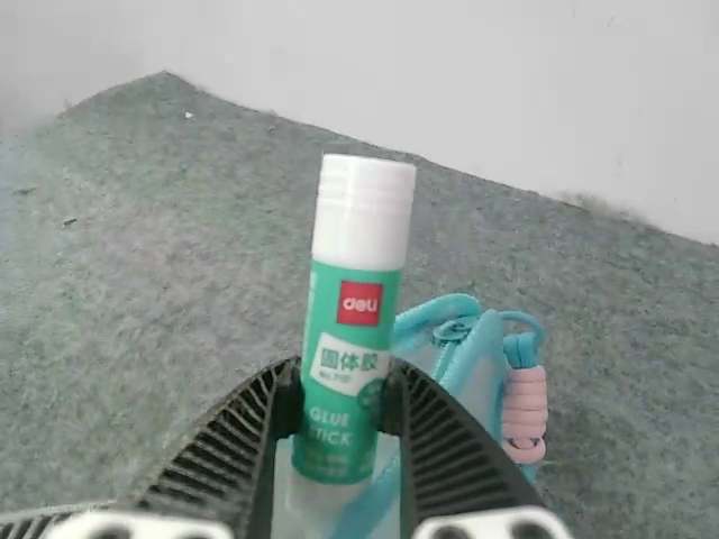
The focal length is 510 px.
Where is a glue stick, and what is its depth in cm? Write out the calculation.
Location: (365, 193)
Opposite edges: (327, 509), (370, 158)
Apparent size = √((370 − 327)² + (509 − 158)²) = 354 px
Actual size ≈ 8.5 cm
Depth = focal length × actual size / apparent size = 510 × 8.5 / 354 = 12.2 cm
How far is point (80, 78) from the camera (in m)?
0.759
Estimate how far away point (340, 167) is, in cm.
11.3
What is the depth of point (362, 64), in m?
0.573
